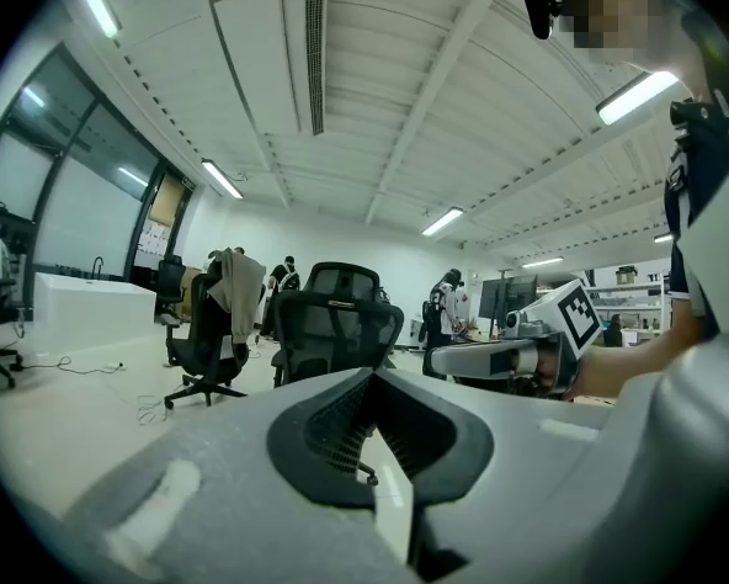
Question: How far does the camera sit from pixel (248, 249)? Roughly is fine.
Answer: 349 cm

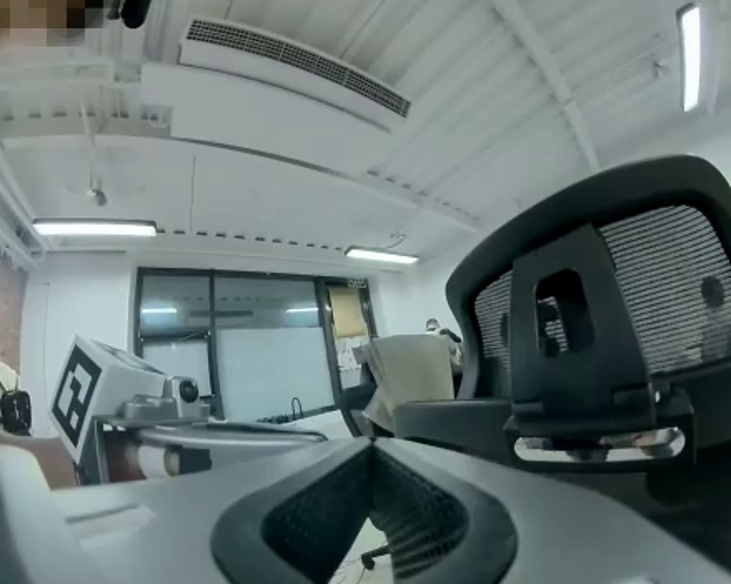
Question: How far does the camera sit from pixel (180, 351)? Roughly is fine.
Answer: 261 cm

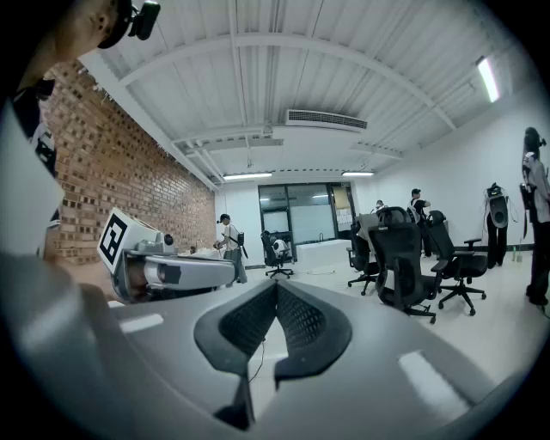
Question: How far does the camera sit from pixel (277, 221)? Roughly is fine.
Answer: 420 cm

